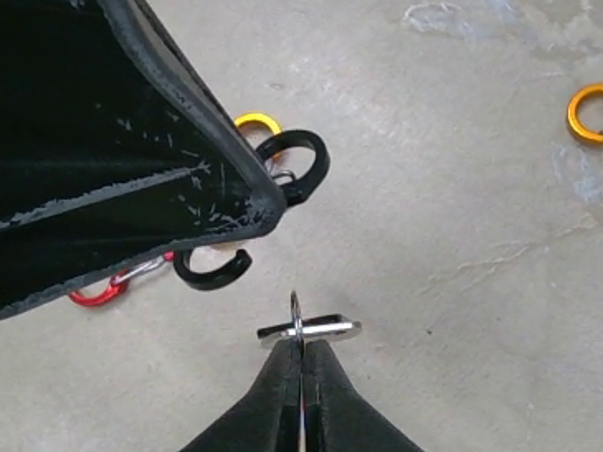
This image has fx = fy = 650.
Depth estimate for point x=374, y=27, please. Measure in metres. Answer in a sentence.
The depth at point x=374, y=27 is 0.250 metres.
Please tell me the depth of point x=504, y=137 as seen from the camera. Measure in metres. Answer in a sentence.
Measured from the camera, point x=504, y=137 is 0.230 metres away.
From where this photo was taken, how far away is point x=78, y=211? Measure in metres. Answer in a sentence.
The picture puts point x=78, y=211 at a depth of 0.126 metres.
